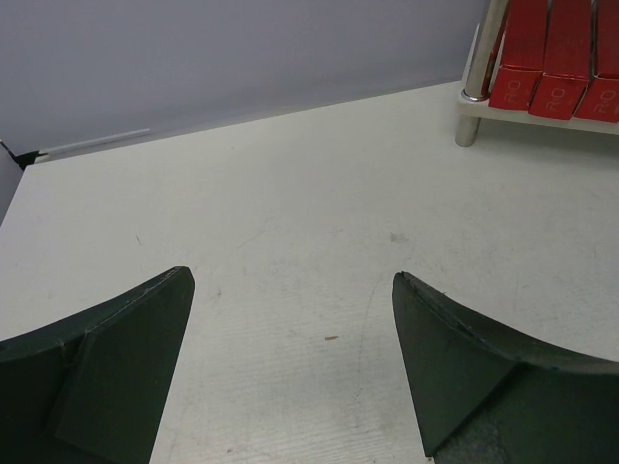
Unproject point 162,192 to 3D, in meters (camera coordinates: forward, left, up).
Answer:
(0.502, 0.189, 0.051)

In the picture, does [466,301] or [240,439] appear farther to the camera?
[466,301]

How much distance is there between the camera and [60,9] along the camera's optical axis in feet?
1.536

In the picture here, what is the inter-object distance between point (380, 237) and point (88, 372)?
0.360 meters

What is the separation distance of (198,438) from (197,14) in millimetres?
483

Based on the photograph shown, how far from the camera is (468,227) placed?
412mm

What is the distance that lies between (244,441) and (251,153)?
35.1 centimetres

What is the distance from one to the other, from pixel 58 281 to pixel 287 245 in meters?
0.260

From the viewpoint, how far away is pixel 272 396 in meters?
0.328

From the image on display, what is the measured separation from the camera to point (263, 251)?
424 mm

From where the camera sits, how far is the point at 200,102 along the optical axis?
0.589m

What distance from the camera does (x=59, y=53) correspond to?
506mm

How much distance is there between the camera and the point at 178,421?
323 millimetres

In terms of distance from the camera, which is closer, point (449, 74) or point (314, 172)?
point (314, 172)

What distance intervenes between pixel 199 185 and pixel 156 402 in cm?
41.1

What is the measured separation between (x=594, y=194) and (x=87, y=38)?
0.631m

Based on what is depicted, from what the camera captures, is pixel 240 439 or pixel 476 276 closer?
pixel 240 439

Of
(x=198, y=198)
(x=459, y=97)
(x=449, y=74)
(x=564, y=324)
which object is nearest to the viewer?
(x=564, y=324)

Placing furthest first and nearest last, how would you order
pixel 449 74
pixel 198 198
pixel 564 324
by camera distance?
pixel 449 74 → pixel 198 198 → pixel 564 324

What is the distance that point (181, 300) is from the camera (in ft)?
0.452

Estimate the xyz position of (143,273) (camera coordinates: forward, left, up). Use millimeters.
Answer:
(423, 181, -46)

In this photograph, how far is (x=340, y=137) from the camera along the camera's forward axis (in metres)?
0.528

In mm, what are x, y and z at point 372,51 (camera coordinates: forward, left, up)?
(566, -91, 260)
